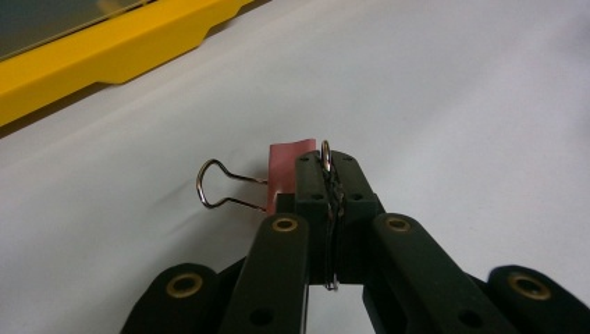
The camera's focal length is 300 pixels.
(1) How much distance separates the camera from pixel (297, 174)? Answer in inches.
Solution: 3.7 inches
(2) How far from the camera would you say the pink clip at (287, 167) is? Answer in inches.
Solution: 4.4 inches
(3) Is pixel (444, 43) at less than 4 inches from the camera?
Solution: No
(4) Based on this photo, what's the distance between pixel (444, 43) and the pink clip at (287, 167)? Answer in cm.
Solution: 16.5 centimeters
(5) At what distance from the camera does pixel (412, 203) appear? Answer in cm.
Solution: 15.0 centimeters
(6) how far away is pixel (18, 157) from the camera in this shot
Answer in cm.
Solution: 13.1 centimeters
